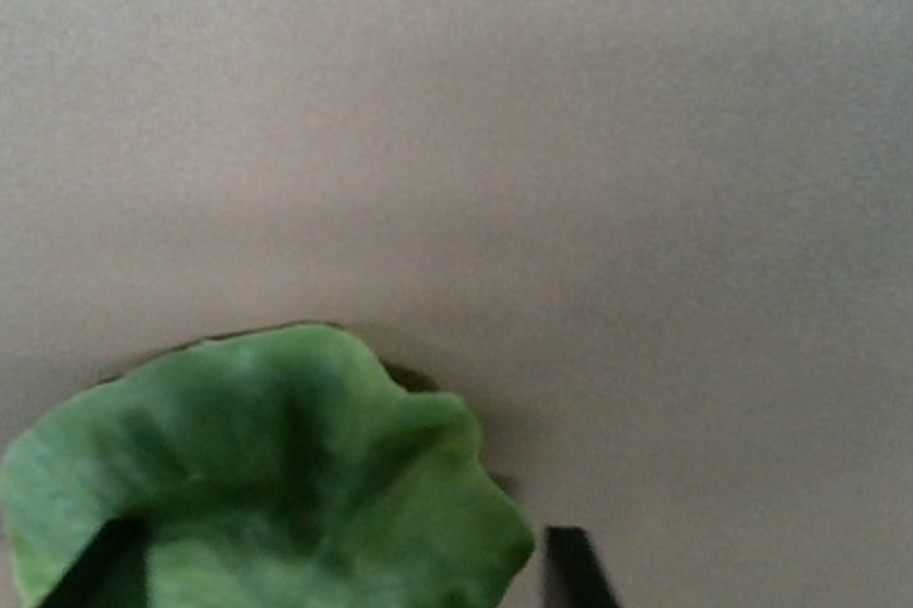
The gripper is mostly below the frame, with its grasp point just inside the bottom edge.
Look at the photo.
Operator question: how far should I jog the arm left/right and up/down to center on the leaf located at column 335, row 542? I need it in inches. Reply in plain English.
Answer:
Slide 0.0 in to the left and 0.6 in up.
